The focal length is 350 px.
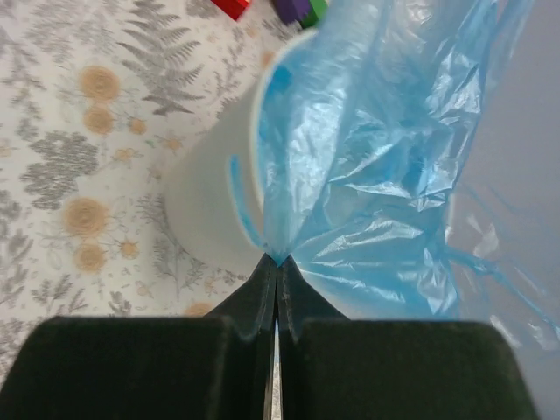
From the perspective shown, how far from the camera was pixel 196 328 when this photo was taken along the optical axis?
33 mm

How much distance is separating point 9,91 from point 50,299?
20.4 cm

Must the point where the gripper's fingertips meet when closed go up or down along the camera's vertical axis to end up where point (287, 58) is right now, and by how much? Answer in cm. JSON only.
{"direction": "up", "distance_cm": 11.0}

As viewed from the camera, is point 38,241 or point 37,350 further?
point 38,241

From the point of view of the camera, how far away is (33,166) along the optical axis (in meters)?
0.33

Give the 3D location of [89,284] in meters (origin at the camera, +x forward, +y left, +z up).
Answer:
(0.348, 0.194, -0.072)

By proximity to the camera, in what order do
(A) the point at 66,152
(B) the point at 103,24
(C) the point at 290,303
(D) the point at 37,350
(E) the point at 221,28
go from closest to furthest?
(D) the point at 37,350 < (C) the point at 290,303 < (A) the point at 66,152 < (B) the point at 103,24 < (E) the point at 221,28

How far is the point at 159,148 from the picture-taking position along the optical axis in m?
0.40

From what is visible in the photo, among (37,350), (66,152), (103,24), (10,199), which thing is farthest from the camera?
(103,24)

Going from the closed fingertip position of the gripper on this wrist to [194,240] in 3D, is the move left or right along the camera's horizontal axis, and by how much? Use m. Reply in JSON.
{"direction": "left", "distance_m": 0.087}

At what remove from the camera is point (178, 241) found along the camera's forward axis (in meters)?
0.40

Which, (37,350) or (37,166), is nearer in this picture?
(37,350)

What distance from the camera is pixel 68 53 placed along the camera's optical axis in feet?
1.17

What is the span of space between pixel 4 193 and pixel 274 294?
1.115 ft

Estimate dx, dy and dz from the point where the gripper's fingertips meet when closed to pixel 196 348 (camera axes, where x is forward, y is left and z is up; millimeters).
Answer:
(-117, 7, 6)

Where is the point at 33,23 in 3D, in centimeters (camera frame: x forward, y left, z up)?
(34.3, 24.8, 19.2)

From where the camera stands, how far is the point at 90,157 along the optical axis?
35.9cm

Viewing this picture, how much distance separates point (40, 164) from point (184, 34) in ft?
0.76

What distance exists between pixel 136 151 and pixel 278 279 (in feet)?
1.09

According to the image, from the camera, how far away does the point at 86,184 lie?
35.5 centimetres

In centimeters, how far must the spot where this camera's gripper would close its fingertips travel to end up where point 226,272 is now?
29.4

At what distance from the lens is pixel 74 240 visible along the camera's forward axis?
0.34 m

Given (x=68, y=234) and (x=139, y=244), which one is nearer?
(x=68, y=234)

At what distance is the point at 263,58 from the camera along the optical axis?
1.615 ft

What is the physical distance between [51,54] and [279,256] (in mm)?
365

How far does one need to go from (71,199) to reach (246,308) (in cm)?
33.4

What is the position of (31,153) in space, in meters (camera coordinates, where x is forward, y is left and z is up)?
(0.331, 0.243, 0.059)
